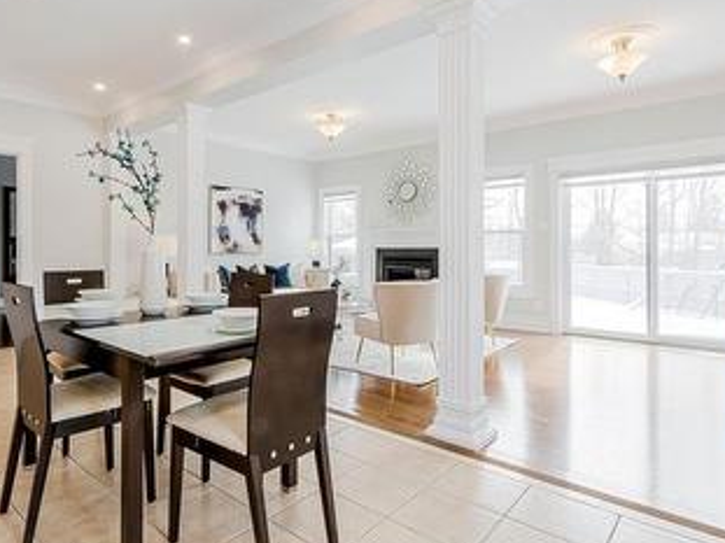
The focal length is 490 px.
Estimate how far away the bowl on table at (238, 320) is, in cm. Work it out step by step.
Edge pixels: (214, 320), (257, 320)
Actual size: about 17.3 cm
Apparent size = 257 - 214 = 43 px
Depth = focal length * actual size / apparent size = 490 * 17.3 / 43 = 197.1 cm
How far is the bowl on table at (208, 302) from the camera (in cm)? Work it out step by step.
Edge pixels: (185, 301), (227, 301)
Actual size: about 22.9 cm
Apparent size = 227 - 185 = 42 px
Depth = focal length * actual size / apparent size = 490 * 22.9 / 42 = 267.2 cm
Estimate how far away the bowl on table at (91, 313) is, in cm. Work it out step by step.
Edge pixels: (70, 315), (122, 312)
Actual size: about 23.3 cm
Apparent size = sqrt((122 - 70)^2 + (315 - 312)^2) = 52 px
Depth = focal length * actual size / apparent size = 490 * 23.3 / 52 = 219.6 cm
